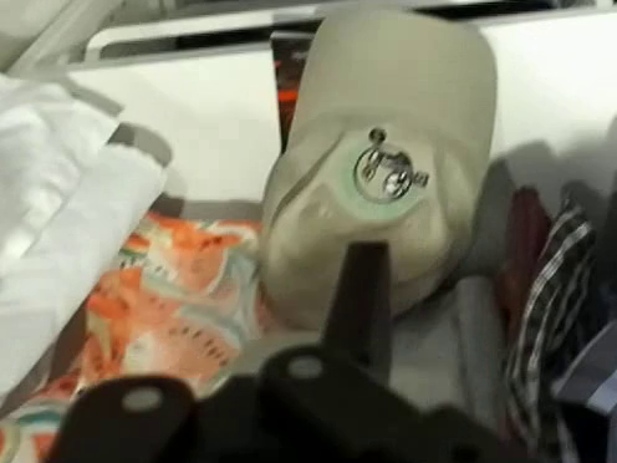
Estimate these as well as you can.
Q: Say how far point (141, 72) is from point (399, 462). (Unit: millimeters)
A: Somewhere around 614 mm.
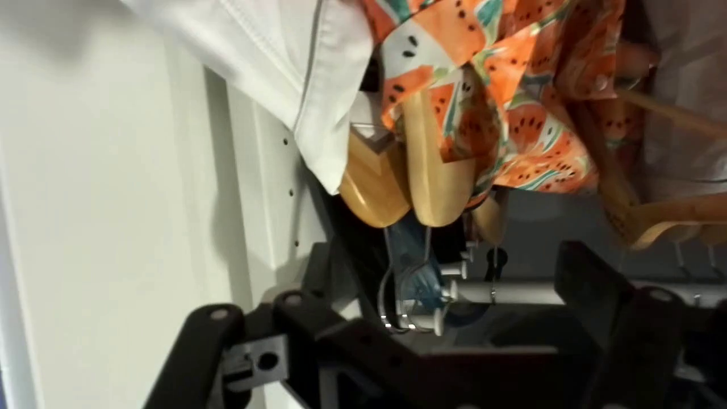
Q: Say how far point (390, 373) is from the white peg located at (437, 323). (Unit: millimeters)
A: Somewhere around 259 mm.
